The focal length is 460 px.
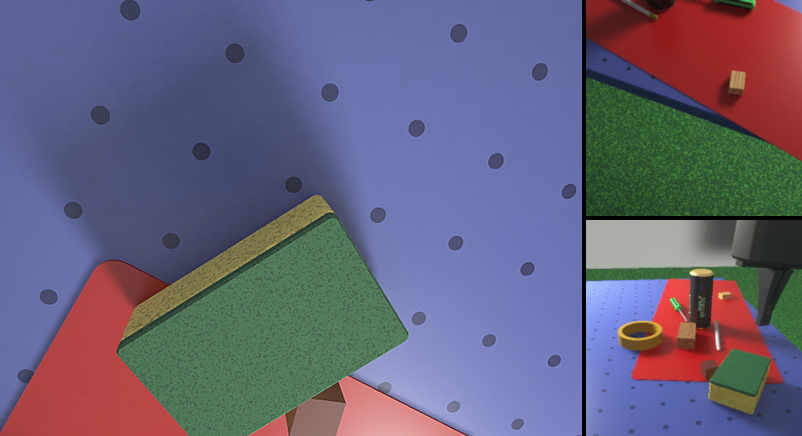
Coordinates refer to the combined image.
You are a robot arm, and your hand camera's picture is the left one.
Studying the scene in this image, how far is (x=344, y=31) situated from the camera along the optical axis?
0.657ft

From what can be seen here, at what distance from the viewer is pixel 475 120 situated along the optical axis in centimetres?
21.9

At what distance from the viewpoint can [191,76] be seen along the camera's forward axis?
19.8 centimetres

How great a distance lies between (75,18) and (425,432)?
0.28 metres

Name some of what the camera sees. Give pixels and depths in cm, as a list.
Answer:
- sponge (262, 326): 19.1 cm
- block (317, 414): 22.5 cm

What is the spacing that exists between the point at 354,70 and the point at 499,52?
2.70 inches

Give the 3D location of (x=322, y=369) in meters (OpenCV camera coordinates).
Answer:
(0.014, 0.066, 0.201)

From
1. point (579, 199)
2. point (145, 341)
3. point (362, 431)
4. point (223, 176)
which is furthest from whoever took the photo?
point (362, 431)

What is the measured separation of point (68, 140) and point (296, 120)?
0.10 m

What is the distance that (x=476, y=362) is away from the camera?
0.846 ft

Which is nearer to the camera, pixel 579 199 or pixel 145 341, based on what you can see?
pixel 145 341

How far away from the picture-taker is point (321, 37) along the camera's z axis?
0.656 ft

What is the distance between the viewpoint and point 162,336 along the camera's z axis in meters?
0.19

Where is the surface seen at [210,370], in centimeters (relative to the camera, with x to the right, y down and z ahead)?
(-3.4, 6.5, 19.4)

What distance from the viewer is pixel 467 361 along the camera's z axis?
257 millimetres

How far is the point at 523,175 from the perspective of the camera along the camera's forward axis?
230mm

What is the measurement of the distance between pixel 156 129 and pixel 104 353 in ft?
0.37
